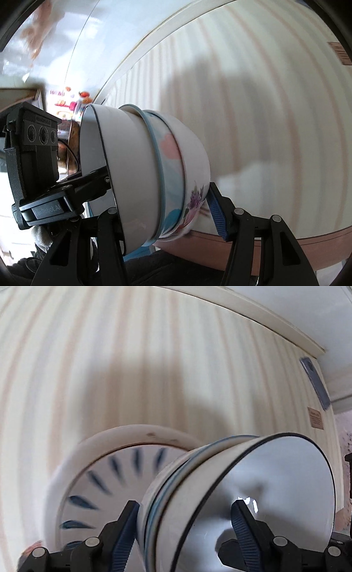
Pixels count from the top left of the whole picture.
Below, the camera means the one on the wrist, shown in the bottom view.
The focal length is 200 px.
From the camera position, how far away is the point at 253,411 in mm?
283

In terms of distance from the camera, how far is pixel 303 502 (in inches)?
4.08

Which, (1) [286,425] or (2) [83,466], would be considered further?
(1) [286,425]

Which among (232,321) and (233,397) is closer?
(233,397)

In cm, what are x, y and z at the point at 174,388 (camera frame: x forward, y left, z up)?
(23.7, 0.2, 5.0)

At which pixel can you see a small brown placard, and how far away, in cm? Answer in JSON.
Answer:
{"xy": [316, 417], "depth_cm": 36.9}

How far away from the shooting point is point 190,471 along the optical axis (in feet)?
0.28

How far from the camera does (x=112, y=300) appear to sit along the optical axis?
0.765ft

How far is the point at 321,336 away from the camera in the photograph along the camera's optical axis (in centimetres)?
38.3

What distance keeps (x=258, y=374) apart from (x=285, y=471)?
247mm

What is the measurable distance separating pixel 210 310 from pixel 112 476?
1.054 feet

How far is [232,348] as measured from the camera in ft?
0.99

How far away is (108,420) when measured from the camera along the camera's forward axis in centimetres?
19.6

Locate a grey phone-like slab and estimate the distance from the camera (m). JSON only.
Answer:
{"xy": [314, 382], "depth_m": 0.397}

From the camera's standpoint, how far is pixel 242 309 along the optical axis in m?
0.33

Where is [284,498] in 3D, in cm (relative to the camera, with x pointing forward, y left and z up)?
(11.5, -7.8, -4.7)

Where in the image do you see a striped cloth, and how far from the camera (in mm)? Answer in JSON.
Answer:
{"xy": [25, 396], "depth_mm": 164}

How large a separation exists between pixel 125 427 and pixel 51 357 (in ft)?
0.44

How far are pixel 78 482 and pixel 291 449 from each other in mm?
158

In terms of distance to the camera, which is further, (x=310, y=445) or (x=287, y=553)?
(x=310, y=445)
